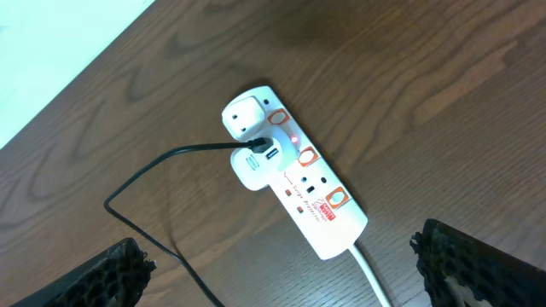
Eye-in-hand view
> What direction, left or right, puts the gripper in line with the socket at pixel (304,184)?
For the socket at pixel (304,184), it's right.
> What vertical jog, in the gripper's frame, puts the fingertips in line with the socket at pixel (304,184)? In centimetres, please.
The gripper should go 8.4 cm down.
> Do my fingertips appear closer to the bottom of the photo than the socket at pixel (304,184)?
Yes.
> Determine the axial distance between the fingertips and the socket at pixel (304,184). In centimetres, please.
18.5 cm ahead.
